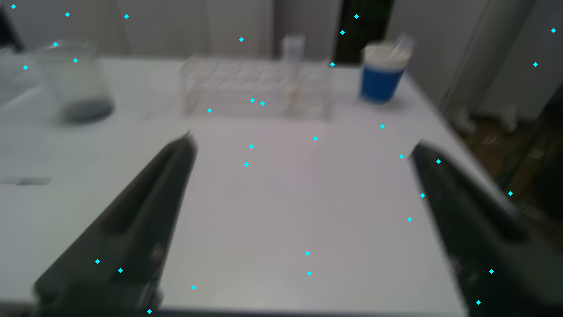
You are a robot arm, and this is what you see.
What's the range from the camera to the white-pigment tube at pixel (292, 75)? 45.2 centimeters
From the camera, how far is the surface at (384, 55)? 50.1 centimeters
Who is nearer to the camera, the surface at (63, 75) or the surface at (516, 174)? the surface at (63, 75)
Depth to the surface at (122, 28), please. 131.9 centimeters
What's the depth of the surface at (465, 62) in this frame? 143.7 centimeters
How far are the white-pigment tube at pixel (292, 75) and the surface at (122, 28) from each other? 124.5 centimeters
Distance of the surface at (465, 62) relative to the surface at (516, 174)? 63.5 centimeters
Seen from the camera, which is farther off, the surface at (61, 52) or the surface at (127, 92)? the surface at (127, 92)
